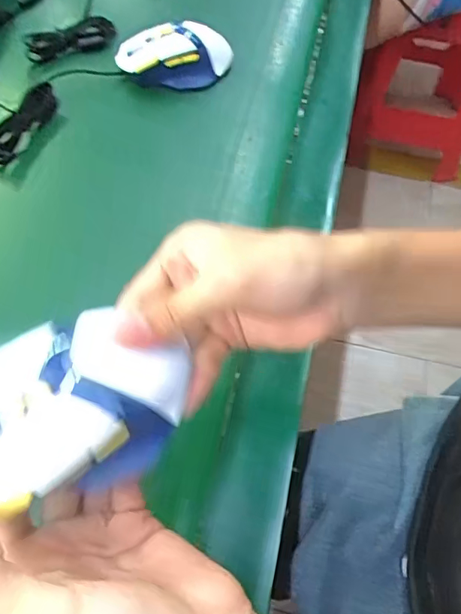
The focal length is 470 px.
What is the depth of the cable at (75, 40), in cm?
52.5
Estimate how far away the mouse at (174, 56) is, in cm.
49.8
